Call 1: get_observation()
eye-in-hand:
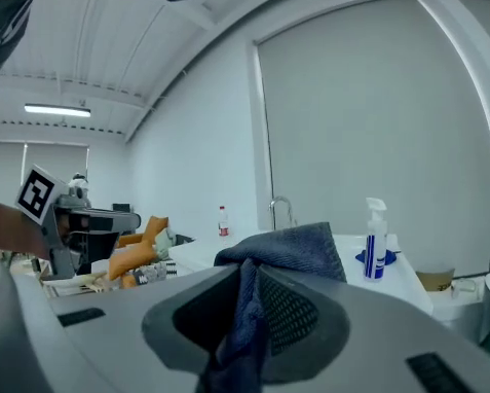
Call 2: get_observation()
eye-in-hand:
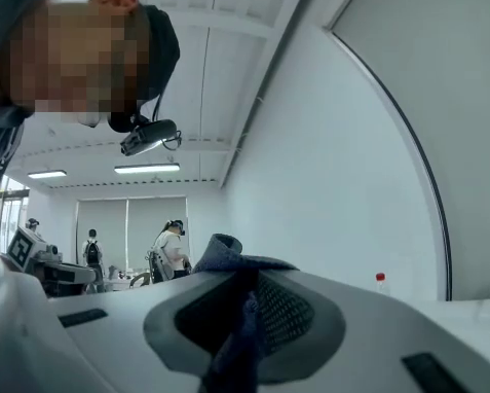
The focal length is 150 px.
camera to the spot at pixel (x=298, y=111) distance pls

1061 mm

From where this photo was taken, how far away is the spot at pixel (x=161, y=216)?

3982 mm

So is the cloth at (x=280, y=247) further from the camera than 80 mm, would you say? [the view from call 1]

Yes

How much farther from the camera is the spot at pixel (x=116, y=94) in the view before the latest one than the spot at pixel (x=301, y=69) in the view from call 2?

894 mm

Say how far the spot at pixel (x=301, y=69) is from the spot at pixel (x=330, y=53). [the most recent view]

311 mm

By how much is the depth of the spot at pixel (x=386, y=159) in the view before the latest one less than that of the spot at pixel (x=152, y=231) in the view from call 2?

3158 mm

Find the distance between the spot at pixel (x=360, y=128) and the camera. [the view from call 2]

604 mm

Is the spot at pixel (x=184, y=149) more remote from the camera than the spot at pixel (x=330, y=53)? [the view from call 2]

Yes

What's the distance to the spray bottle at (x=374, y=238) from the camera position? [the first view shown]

339 mm

